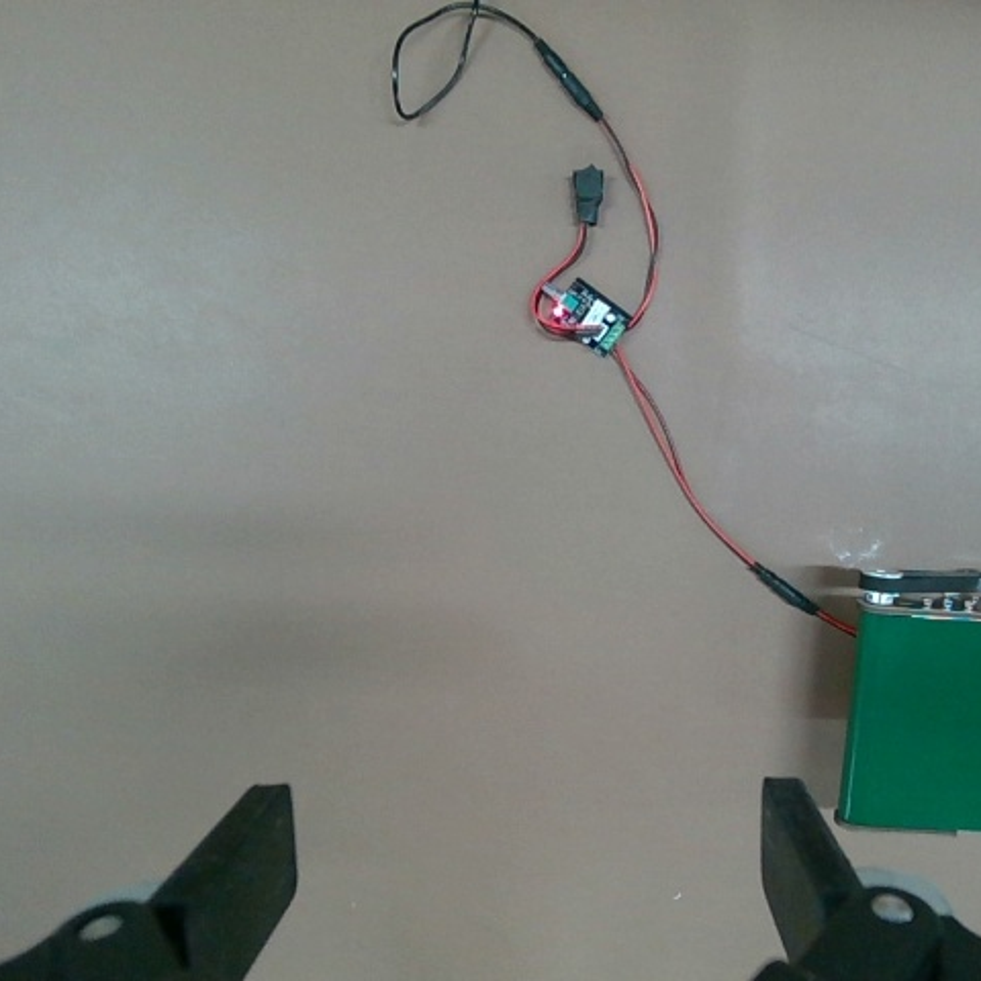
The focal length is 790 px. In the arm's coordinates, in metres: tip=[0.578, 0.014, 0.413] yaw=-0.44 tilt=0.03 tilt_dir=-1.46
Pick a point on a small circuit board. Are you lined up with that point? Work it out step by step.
Small circuit board: at (583, 307)
Where the gripper would land: (559, 517)
Gap right in the picture ≈ 0.021 m
Gap up in the picture ≈ 0.151 m
Picture right, in the arm's axes = (cos(yaw), sin(yaw)) = (cos(-0.44), sin(-0.44)) = (0.905, -0.426)
Picture up, in the arm's axes = (-sin(yaw), cos(yaw)) = (0.426, 0.905)
Move = gap right · picture right + gap up · picture up = 0.021 · (0.905, -0.426) + 0.151 · (0.426, 0.905) = (0.083, 0.128) m
New position = tip + move = (0.578, 0.014) + (0.083, 0.128) = (0.661, 0.142) m
Distance to move = √(0.083² + 0.128²) = 0.153 m
Lined up (within 0.02 m)? 0.153 ≥ 0.02, so no
